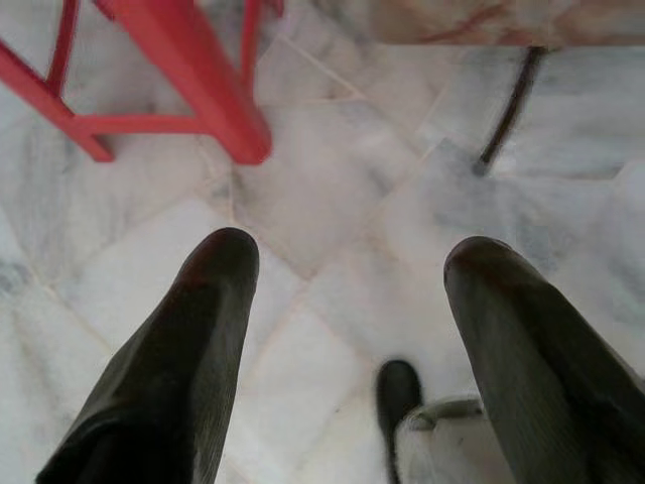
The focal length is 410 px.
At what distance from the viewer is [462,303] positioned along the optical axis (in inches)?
3.76

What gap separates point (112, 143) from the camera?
0.721 metres

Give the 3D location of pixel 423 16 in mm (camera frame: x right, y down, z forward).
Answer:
(95, -218, 399)

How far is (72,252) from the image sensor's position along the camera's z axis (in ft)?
2.240

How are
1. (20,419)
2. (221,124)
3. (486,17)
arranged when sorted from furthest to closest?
(20,419) > (221,124) > (486,17)

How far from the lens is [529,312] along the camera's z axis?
0.230 feet

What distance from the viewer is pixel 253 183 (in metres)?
0.685

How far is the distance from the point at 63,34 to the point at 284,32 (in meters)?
0.358

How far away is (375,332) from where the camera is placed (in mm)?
628

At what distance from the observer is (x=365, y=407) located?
1.999 feet

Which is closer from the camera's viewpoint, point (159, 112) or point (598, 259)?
point (598, 259)

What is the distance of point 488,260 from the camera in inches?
3.48

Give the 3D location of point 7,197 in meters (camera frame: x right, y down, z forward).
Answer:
(-0.561, -0.071, 0.710)

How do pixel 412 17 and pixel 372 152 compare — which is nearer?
pixel 412 17

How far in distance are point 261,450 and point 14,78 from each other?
0.599 meters

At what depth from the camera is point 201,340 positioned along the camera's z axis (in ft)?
0.205

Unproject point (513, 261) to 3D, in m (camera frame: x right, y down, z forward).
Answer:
(0.039, 0.005, 0.085)

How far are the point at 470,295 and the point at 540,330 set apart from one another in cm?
2.5

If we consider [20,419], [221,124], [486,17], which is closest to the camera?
[486,17]

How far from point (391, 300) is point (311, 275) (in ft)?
0.430

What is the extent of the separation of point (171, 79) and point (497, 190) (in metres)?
0.501

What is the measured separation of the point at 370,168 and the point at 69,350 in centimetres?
57.3
